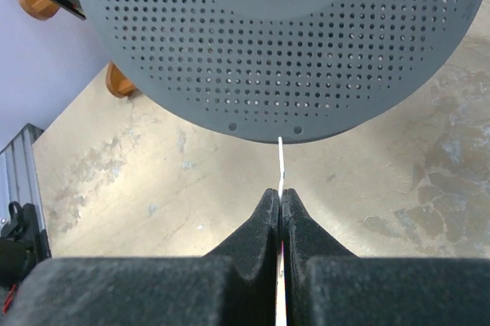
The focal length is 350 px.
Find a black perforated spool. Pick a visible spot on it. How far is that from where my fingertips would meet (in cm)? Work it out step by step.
Where the fingertips would meet: pixel (280, 194), depth ≈ 15.0 cm
Black perforated spool: pixel (271, 62), depth ≈ 15.7 cm
Forward = object depth - fingertip depth = 15.7 - 15.0 = 0.7 cm
Right of the fingertips ≈ -0.4 cm
Down from the fingertips ≈ -5.9 cm
Straight-line distance = √(forward² + right² + down²) = √(0.7² + (-0.4)² + (-5.9)²) = 6.0 cm
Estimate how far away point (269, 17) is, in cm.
15.5
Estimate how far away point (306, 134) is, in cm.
15.6
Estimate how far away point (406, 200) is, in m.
0.293
